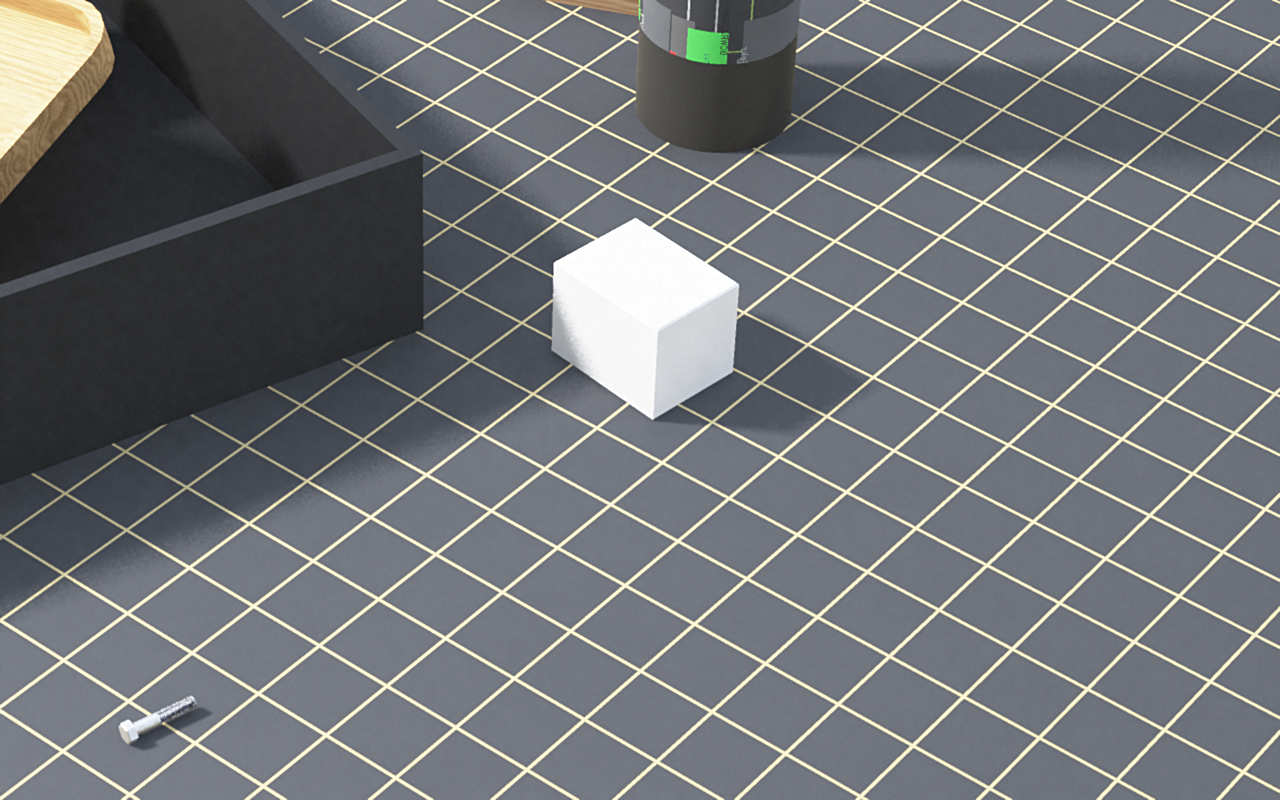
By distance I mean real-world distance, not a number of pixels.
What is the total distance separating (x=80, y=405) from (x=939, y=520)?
28.4 cm

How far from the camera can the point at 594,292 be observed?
3.716ft

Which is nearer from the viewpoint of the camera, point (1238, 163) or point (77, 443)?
point (77, 443)

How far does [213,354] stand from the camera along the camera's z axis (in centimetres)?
112.3

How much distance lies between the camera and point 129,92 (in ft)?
4.179

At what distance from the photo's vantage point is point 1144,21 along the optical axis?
134.6 centimetres

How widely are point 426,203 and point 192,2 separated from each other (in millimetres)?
114

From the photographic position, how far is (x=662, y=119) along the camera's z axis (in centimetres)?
126.3

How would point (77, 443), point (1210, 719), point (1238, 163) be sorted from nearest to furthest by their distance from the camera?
point (1210, 719), point (77, 443), point (1238, 163)

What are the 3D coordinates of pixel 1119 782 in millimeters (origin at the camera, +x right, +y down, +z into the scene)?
(145, 116, 1017)

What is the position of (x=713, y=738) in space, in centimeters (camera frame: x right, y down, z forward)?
(2.2, 10.3, 102.4)

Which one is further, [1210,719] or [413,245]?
[413,245]

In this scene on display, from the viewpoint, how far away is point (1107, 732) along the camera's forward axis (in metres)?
1.033

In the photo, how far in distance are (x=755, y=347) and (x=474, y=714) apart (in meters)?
0.206

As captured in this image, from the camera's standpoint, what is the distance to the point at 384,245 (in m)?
1.140

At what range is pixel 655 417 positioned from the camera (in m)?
1.140

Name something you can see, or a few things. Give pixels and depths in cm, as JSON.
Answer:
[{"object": "block", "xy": [644, 318], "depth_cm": 112.0}]

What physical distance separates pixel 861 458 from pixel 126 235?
11.03 inches
